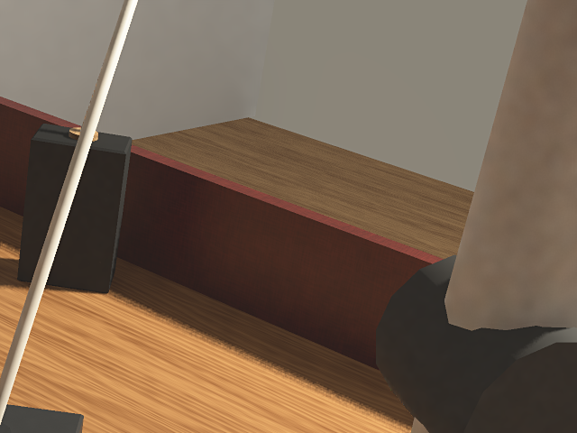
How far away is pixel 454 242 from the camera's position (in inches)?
164.43

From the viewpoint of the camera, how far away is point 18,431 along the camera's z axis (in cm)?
71.3

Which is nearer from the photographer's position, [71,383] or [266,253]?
[71,383]

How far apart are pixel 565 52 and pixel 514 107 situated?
3.9 centimetres

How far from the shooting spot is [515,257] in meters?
0.54

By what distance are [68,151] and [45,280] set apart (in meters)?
0.26

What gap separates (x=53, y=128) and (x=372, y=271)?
1.049 ft

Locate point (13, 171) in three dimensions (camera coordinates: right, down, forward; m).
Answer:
(-0.292, -0.047, 1.143)

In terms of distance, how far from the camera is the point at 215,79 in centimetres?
510.6

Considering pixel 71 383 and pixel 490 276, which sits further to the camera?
pixel 71 383

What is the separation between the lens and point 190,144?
4.81 metres

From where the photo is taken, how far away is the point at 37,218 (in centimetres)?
97.5

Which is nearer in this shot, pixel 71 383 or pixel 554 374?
pixel 554 374

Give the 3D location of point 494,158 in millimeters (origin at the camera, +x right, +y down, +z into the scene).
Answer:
(104, -29, 542)

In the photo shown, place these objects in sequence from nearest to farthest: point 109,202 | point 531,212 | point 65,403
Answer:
point 531,212 < point 65,403 < point 109,202

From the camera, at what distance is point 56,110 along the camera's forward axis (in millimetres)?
4258

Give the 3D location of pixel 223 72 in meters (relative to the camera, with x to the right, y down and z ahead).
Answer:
(-0.312, -0.686, 5.137)

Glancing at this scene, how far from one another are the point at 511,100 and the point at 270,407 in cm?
40.6

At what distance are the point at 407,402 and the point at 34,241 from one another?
0.50 meters

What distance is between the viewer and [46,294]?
3.213 feet

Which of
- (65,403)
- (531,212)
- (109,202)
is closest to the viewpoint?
(531,212)

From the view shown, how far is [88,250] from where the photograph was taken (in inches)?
38.83

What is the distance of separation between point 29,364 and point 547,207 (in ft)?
1.59
